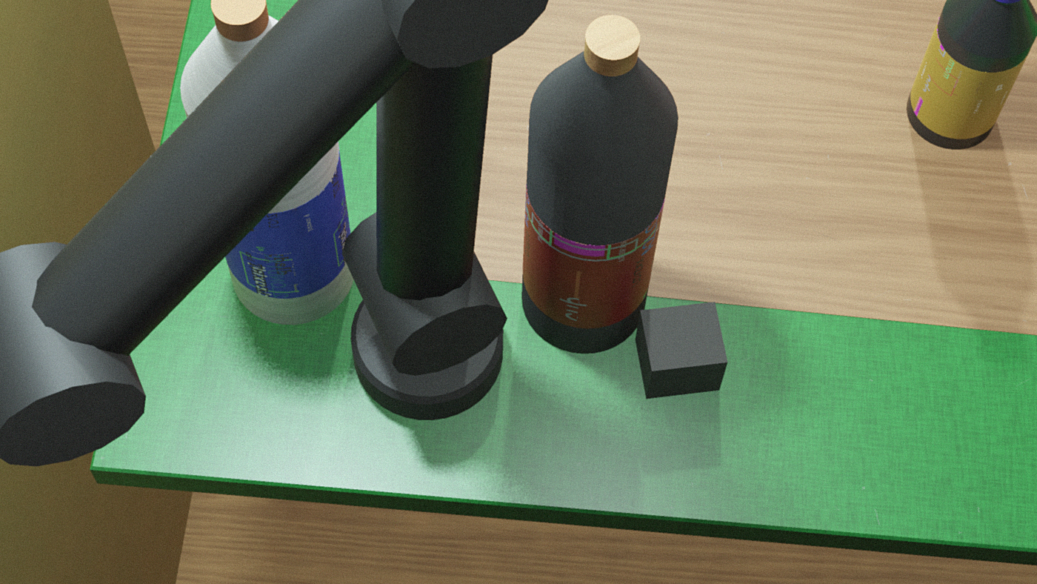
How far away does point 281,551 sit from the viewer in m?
2.106

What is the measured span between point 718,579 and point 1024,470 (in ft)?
3.169

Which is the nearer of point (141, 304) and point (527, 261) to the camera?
point (141, 304)

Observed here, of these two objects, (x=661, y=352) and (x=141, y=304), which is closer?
(x=141, y=304)

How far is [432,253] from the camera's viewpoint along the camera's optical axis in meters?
1.013

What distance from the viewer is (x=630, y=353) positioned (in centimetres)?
120.1

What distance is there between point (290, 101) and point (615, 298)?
37.5 cm

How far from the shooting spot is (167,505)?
2.004m

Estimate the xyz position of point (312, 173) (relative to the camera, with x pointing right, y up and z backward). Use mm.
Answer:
(-126, 72, -1052)

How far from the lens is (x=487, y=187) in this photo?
1.261 metres

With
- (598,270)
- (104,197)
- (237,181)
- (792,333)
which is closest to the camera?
(237,181)

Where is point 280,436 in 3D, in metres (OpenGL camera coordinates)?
(-0.162, -0.098, -1.168)

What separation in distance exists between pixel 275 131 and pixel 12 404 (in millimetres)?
186

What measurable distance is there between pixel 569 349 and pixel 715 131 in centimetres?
21.5

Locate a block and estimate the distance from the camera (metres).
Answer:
(681, 350), 1.152 metres

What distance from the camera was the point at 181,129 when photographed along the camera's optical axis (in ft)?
2.748

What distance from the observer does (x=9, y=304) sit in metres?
0.857

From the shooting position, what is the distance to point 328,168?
106.9 centimetres
